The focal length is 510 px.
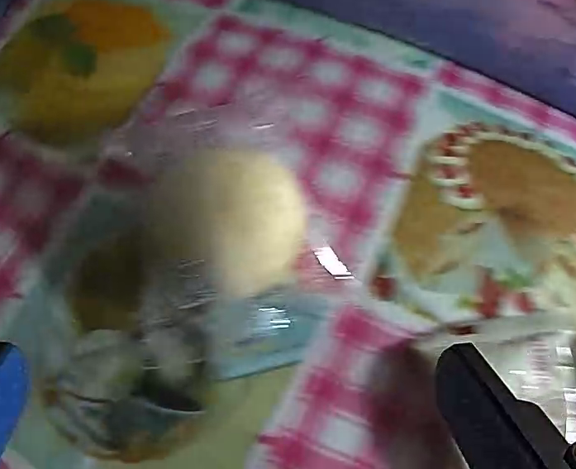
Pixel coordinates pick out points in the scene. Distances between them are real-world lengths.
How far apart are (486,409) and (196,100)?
0.644ft

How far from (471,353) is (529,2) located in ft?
0.619

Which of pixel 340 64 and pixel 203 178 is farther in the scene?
pixel 340 64

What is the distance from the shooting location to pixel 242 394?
182 millimetres

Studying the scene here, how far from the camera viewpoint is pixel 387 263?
0.670 ft

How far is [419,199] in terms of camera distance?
21.7 cm

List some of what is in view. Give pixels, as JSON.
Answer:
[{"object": "clear-wrapped bun", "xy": [227, 217]}]

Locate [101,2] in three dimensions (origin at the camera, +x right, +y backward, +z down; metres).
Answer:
(-0.112, -0.273, -0.142)

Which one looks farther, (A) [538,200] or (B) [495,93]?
(B) [495,93]

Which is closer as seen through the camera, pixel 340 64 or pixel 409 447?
pixel 409 447

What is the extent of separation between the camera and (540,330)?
6.79 inches

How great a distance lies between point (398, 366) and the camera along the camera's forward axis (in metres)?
0.187

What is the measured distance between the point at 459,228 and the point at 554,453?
146 millimetres

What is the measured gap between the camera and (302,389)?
18.3 centimetres

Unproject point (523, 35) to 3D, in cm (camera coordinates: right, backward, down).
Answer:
(12.1, -22.2, -9.7)

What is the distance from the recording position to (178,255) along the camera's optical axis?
172 millimetres

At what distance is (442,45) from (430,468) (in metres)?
0.202

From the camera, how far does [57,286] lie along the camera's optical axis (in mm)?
198
